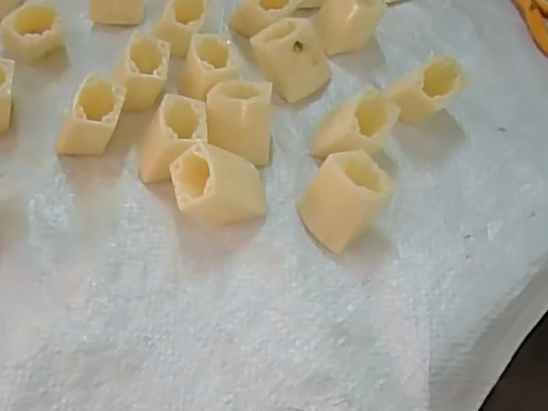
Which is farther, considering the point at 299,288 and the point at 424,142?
the point at 424,142

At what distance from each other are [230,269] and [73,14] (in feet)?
0.79

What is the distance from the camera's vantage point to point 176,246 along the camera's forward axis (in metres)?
0.31

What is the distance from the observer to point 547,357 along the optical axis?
3.270ft

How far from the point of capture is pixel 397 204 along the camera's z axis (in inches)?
12.86

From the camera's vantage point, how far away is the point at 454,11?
1.348 ft

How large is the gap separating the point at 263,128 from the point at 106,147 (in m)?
0.10

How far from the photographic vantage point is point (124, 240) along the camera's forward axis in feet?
1.04

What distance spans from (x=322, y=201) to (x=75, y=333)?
14.1cm

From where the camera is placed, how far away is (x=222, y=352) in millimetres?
283

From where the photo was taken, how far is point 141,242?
1.035 feet

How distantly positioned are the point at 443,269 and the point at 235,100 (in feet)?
0.49

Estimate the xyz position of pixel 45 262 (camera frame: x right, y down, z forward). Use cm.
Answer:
(-12.1, 3.0, 30.8)

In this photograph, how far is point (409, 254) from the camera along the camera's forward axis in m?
0.31

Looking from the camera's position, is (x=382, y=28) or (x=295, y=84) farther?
(x=382, y=28)

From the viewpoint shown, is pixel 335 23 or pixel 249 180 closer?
pixel 249 180

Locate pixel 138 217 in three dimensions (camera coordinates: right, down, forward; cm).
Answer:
(-7.6, 0.7, 32.4)

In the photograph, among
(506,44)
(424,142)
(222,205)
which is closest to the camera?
(222,205)

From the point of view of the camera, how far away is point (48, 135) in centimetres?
36.0

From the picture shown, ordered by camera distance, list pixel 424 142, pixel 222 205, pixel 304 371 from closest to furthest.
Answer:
pixel 304 371 → pixel 222 205 → pixel 424 142

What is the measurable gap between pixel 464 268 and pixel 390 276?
1.51 inches

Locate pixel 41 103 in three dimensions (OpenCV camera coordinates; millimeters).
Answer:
(-149, -65, 374)

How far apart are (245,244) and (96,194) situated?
0.09 metres
